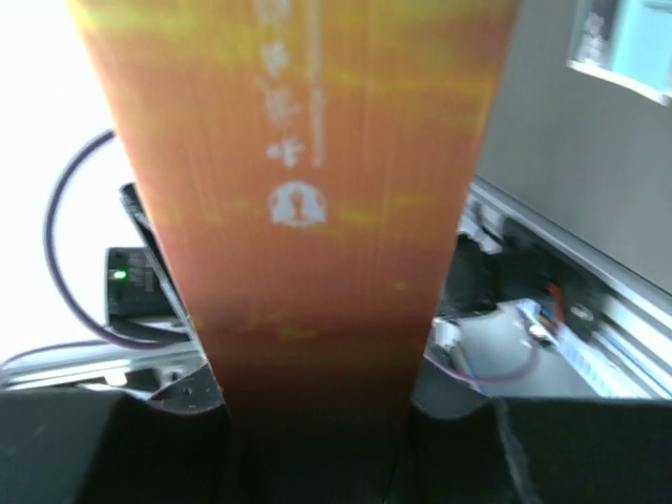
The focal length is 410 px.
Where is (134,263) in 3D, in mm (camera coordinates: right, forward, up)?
(-137, 280, -5)

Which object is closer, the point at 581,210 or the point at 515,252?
the point at 581,210

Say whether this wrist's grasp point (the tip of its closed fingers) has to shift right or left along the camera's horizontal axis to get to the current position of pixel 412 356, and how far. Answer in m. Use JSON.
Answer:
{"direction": "right", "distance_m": 0.018}

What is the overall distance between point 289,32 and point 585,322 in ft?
1.503

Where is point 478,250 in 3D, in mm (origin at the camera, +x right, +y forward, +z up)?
(155, 447, 6)

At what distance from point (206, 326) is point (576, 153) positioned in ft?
1.427

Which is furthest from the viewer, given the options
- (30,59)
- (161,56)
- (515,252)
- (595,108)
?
(30,59)

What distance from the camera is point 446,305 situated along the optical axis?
434 mm

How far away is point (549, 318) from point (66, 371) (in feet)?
2.764

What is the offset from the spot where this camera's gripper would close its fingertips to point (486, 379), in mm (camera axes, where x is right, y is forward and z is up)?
(269, 570, -198)

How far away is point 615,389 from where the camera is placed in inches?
15.23

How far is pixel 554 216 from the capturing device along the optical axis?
0.453 meters

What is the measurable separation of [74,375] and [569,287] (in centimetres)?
85.3

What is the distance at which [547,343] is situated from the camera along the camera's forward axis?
501 mm

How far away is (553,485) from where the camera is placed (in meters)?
0.030

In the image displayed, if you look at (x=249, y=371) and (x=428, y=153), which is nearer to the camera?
(x=428, y=153)

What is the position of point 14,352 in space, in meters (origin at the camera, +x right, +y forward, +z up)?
(-0.628, 0.795, -0.189)

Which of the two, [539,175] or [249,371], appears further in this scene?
[539,175]

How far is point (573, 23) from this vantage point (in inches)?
14.69

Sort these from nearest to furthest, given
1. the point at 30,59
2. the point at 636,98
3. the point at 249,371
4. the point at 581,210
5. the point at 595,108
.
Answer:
1. the point at 249,371
2. the point at 636,98
3. the point at 595,108
4. the point at 581,210
5. the point at 30,59

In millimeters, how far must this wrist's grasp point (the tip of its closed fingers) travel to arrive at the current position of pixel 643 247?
318

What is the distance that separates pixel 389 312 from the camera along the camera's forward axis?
6.7 cm

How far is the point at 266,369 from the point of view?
7.4cm

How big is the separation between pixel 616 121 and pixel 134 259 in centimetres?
39.6

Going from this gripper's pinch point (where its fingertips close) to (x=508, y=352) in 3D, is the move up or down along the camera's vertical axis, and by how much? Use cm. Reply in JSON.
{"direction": "down", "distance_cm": 12.6}

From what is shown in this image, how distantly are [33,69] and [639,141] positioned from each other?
2.484 ft

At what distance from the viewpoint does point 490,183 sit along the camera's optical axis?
1.966ft
